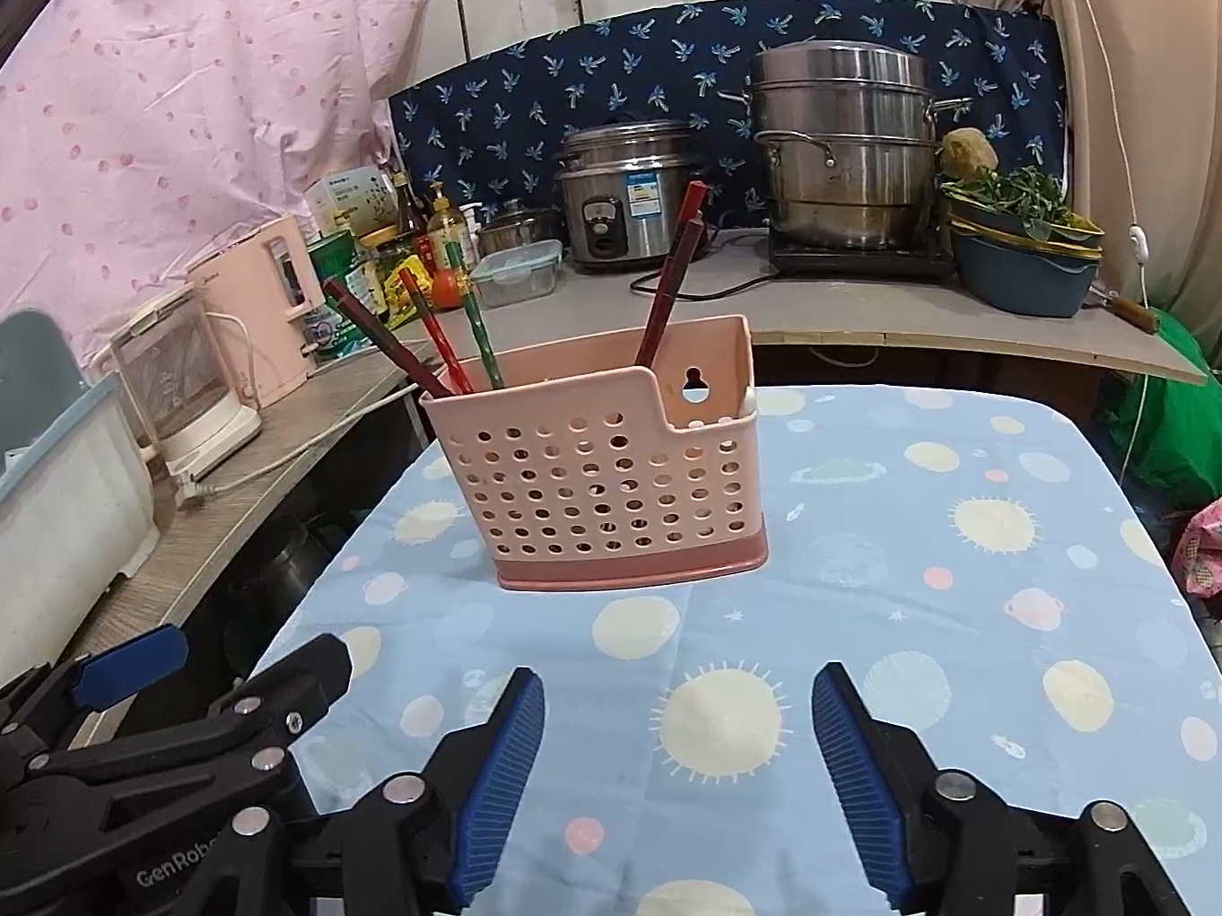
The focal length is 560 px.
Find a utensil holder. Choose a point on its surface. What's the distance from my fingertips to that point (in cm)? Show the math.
Where the fingertips would meet: pixel (683, 694), depth ≈ 12.9 cm
Utensil holder: pixel (602, 470), depth ≈ 30.6 cm
Ahead = object depth - fingertip depth = 30.6 - 12.9 = 17.7 cm
Right of the fingertips ≈ -4.4 cm
Down from the fingertips ≈ -7.6 cm
Straight-line distance = √(ahead² + right² + down²) = √(17.7² + (-4.4)² + (-7.6)²) = 19.8 cm
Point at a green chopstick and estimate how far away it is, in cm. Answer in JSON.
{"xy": [467, 304], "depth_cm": 30.8}
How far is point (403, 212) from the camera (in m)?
0.914
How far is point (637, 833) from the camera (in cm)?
23.5
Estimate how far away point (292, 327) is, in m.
0.611
